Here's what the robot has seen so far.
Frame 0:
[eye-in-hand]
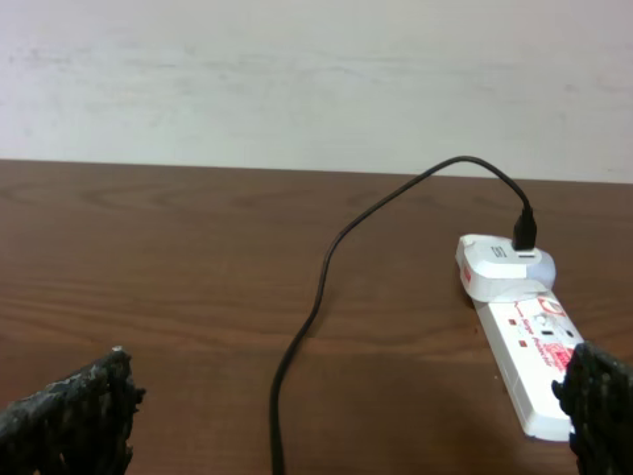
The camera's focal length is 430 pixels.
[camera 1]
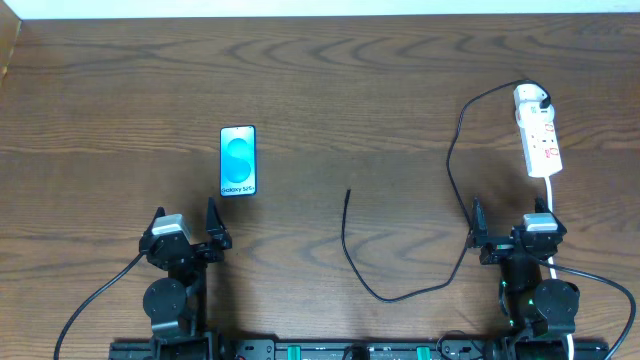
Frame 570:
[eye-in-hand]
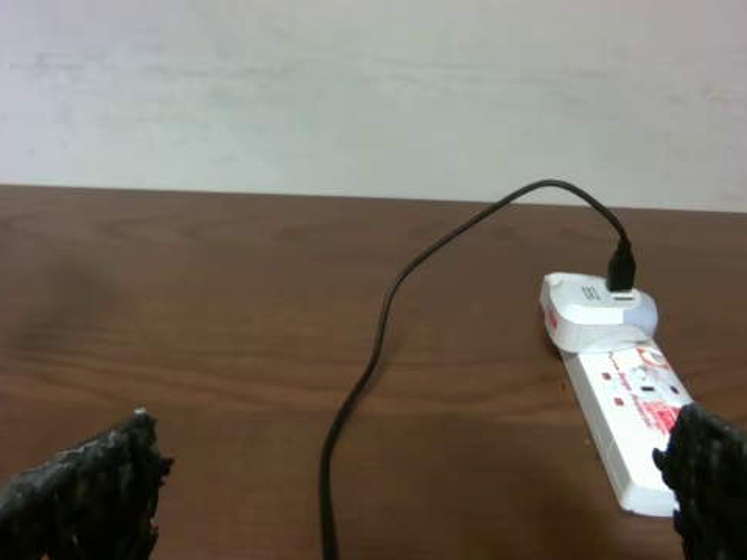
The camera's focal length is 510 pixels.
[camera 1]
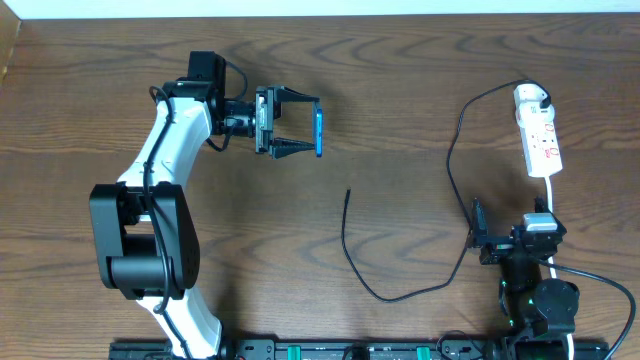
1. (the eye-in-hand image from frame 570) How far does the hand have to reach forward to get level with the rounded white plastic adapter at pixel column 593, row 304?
8.7 inches
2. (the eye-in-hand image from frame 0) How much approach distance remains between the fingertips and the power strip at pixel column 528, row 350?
6.4 inches
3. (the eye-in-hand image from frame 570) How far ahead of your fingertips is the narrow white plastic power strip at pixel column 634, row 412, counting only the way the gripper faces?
6.3 inches
